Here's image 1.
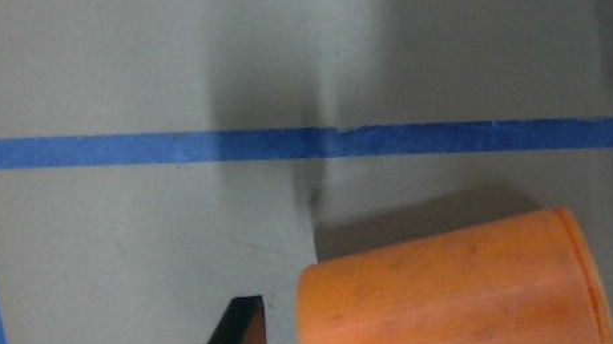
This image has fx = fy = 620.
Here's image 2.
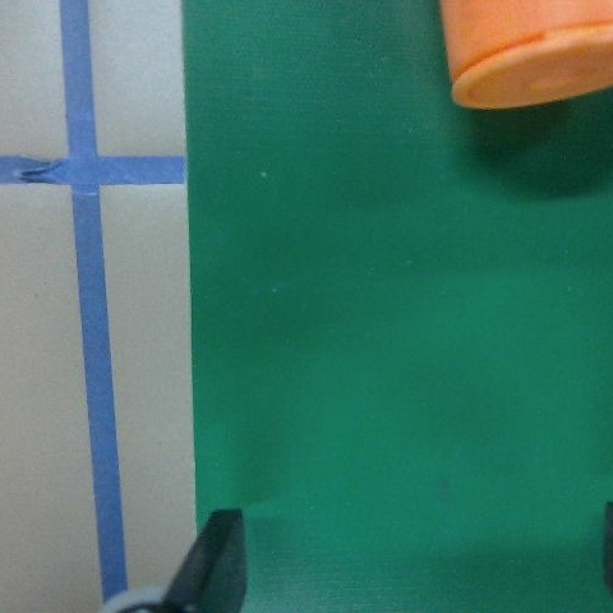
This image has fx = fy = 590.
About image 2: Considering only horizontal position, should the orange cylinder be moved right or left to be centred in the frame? Left
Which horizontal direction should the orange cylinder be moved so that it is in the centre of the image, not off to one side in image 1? Left
